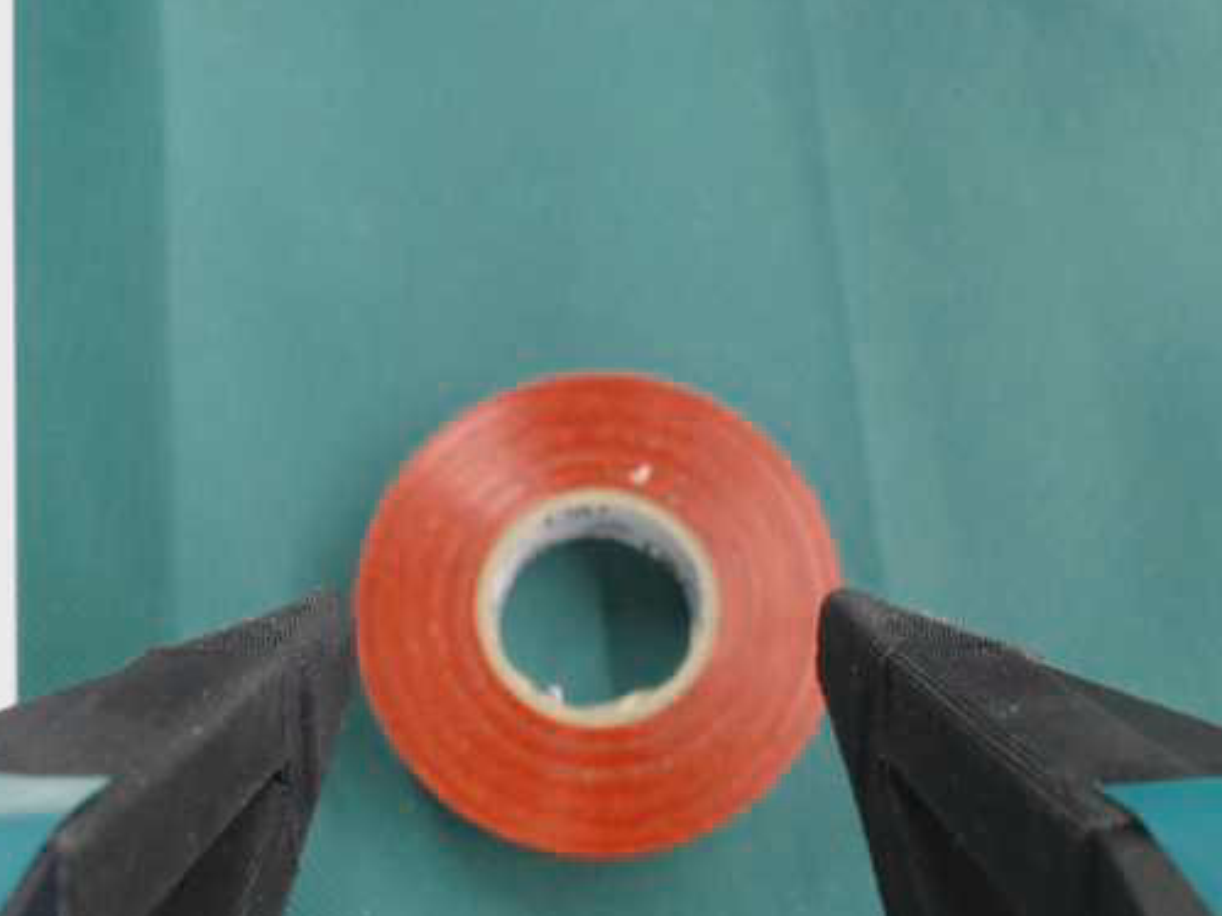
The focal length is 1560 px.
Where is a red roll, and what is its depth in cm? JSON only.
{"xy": [640, 461], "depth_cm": 23.8}
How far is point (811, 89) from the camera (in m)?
0.275
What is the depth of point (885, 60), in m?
0.276
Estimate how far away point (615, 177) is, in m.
0.271
